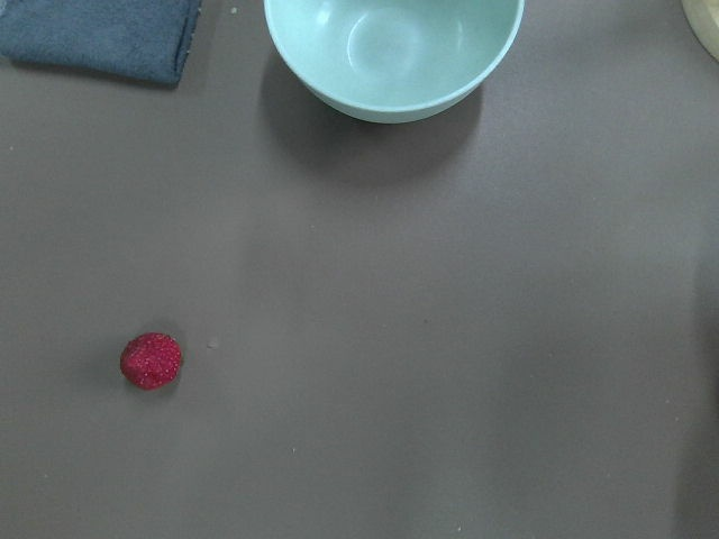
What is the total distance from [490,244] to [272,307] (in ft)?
0.44

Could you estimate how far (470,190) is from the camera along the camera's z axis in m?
0.31

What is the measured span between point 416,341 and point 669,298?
0.479 ft

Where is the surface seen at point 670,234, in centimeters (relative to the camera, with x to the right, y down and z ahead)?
(17.9, -2.0, 30.0)

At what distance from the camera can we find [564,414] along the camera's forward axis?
29.0 cm

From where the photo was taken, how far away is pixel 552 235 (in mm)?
304

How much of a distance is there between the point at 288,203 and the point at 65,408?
177mm

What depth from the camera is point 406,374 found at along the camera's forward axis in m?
0.30

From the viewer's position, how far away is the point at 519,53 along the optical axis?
0.32 m

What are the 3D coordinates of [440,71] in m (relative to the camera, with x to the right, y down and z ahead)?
(0.047, -0.116, 0.307)

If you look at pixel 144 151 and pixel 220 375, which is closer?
pixel 220 375

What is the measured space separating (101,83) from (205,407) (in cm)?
21.4

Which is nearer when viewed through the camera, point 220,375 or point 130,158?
point 220,375

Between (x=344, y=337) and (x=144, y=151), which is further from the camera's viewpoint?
(x=144, y=151)

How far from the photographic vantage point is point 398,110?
10.15 inches

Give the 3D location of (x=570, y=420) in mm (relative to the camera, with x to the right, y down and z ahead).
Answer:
(116, 85, 289)

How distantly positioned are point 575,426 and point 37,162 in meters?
0.36

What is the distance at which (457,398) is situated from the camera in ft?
0.96

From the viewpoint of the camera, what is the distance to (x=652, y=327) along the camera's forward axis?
0.29 meters

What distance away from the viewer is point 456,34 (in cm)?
30.7

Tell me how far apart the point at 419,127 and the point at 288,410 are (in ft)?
0.61
